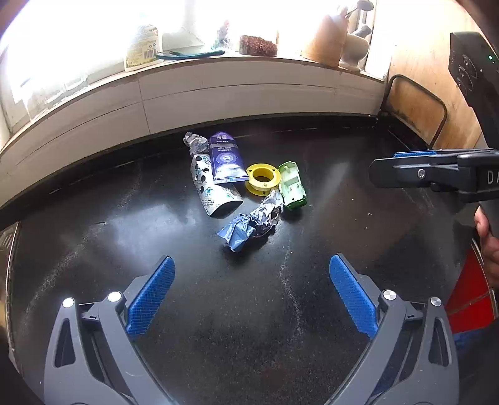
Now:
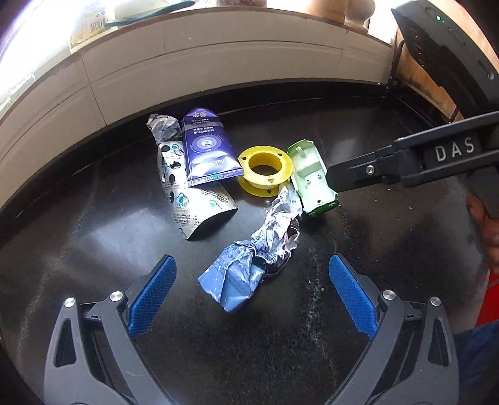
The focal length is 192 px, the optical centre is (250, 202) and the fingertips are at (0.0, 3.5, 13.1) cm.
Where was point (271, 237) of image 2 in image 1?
[261, 215]
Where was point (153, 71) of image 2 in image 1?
[191, 99]
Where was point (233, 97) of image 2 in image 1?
[246, 125]
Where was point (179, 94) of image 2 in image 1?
[208, 119]
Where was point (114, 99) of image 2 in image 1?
[159, 116]
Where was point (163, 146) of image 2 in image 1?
[197, 156]
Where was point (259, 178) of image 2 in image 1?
[258, 183]
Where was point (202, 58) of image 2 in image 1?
[227, 94]
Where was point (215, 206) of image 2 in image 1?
[229, 197]
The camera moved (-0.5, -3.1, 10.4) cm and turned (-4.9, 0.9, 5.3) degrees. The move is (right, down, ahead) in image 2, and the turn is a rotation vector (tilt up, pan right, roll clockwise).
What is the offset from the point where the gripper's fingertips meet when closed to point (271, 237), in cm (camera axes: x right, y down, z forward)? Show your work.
Match in image 1: (261, 215)
Lens distortion: small
Corrected for the turn = (261, 215) rotated by (4.9, -0.9, -5.3) degrees = (258, 198)
Shift in y = 198 - 237 = -39 px
Pixels from centre = 198 - 202 = -4 px
Depth = (focal length * move down - pixels from centre * move ahead) / shift = (192 * (-3.1) - (-4) * 10.4) / (-39) = (-595.2 - (-41.6)) / (-39) = -553.6 / (-39) = 14.2 cm
Right of the camera = (x - centre x) * depth / focal length = (271 - 250) * 14.2 / 192 = 1.6 cm
Down from the camera = (y - centre y) * depth / focal length = (237 - 202) * 14.2 / 192 = 2.6 cm
From the fingertips = (right, down, depth) - fingertips = (1.6, 2.6, 14.2) - (0.0, 3.5, 13.1) = (1.6, -0.9, 1.1) cm
Is that point where the fingertips would close? maybe
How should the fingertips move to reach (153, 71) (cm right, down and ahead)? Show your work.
Match in image 1: (191, 99)
Lens distortion: too large to triangulate
Estimated depth ≈ 18.7 cm
Right of the camera ≈ -12.9 cm
Down from the camera ≈ -17.4 cm
From the fingertips = (right, down, depth) - fingertips = (-12.9, -17.4, 18.7) - (0.0, 3.5, 13.1) = (-12.9, -20.9, 5.6) cm
Is that point where the fingertips would close? no
